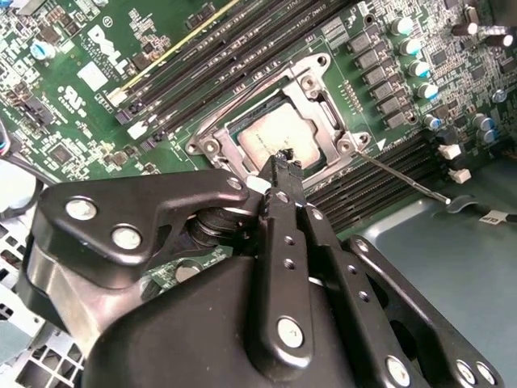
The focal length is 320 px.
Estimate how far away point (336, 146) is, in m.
0.20
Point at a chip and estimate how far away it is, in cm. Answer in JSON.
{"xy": [60, 153], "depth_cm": 20.6}
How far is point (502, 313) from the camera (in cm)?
14.7
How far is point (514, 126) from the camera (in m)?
0.20
